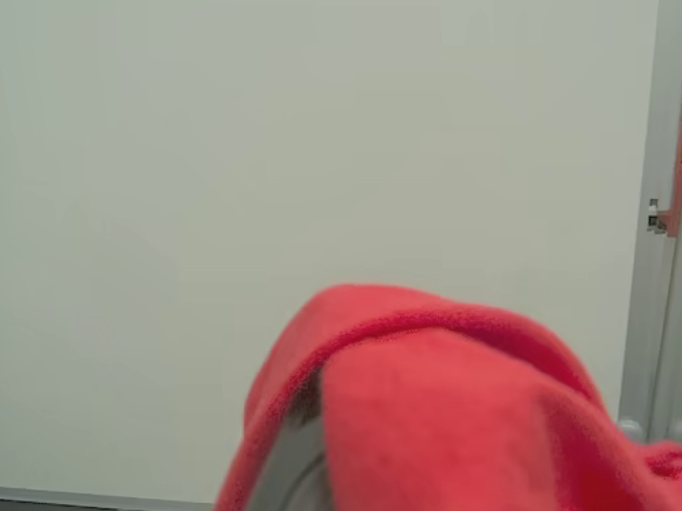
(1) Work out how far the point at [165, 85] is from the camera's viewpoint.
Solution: Approximately 758 mm.
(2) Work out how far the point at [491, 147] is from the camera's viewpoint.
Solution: Approximately 719 mm.
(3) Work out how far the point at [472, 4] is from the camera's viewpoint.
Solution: Approximately 686 mm.
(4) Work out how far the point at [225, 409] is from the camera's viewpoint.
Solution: Approximately 854 mm.
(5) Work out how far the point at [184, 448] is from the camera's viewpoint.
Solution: Approximately 881 mm.
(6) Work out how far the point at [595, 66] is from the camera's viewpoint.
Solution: Approximately 682 mm.
